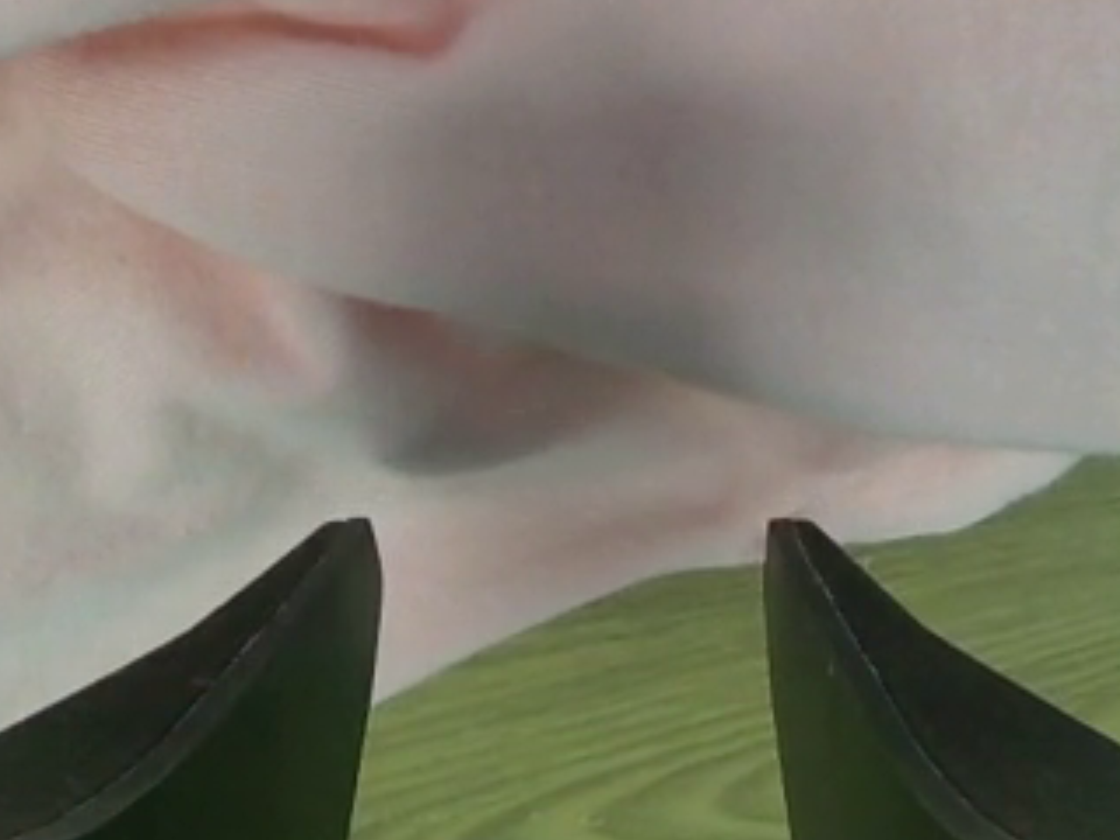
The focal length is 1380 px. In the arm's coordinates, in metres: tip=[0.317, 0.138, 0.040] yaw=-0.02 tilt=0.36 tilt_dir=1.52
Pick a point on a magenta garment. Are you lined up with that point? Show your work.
Magenta garment: at (568, 54)
Spot straight below the gripper: (568, 484)
Offset right in the picture ≈ 0.001 m
Offset up in the picture ≈ 0.053 m
Picture right, in the arm's axes = (cos(yaw), sin(yaw)) = (cos(-0.02), sin(-0.02)) = (1.000, -0.020)
Picture up, in the arm's axes = (-sin(yaw), cos(yaw)) = (0.020, 1.000)
Move = offset right × picture right + offset up × picture up = 0.001 × (1.000, -0.020) + 0.053 × (0.020, 1.000) = (0.002, 0.053) m
Goal = tip + move = (0.317, 0.138) + (0.002, 0.053) = (0.319, 0.191) m
Length of the move = √(0.002² + 0.053²) = 0.053 m
Lined up (within 0.02 m)? 0.053 ≥ 0.02, so no
